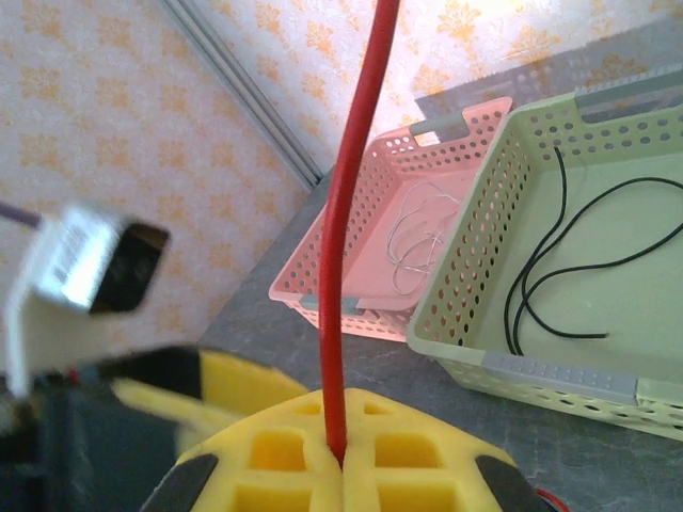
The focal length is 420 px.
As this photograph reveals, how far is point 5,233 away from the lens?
0.565 m

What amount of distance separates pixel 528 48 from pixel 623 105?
0.505 ft

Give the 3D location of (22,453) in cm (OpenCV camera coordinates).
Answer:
(-10.6, 6.6, 13.6)

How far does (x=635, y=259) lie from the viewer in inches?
13.04

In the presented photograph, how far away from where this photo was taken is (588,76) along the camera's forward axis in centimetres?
47.2

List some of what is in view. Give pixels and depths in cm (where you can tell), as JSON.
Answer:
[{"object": "pink basket", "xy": [352, 309], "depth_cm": 36.9}, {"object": "red cable", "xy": [336, 214]}]

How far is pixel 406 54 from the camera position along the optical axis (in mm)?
575

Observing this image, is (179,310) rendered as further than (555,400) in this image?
Yes

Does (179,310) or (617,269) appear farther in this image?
(179,310)

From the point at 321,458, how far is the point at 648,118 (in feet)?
1.438

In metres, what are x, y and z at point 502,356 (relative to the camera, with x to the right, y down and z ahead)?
(0.094, 0.063, 0.249)

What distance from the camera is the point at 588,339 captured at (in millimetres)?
309

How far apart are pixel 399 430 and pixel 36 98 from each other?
2.383 ft

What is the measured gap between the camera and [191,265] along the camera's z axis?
2.424 ft

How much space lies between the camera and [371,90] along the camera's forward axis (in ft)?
0.198

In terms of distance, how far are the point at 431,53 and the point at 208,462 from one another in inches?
23.22

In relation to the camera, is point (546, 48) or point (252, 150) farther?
point (252, 150)

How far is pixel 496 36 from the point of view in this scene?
493 mm
